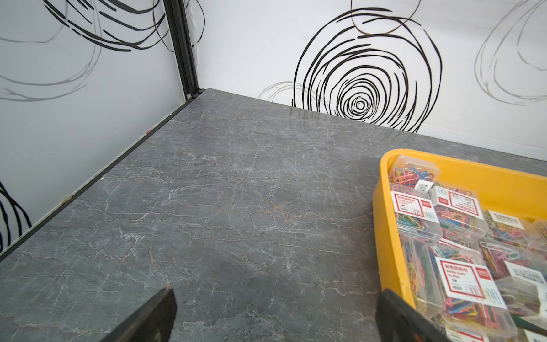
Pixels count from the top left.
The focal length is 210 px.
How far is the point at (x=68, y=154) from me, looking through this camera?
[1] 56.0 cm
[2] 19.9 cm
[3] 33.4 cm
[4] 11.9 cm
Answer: [3] 33.4 cm
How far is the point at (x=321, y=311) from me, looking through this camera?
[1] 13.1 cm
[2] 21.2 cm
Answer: [2] 21.2 cm
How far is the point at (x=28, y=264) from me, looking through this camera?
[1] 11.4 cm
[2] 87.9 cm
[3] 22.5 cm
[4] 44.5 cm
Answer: [3] 22.5 cm
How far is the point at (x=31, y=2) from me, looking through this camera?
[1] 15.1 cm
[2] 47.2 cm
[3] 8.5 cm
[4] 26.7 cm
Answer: [4] 26.7 cm
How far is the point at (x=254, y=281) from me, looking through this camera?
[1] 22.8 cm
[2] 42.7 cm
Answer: [1] 22.8 cm
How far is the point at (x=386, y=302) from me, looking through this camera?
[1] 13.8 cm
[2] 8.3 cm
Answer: [2] 8.3 cm
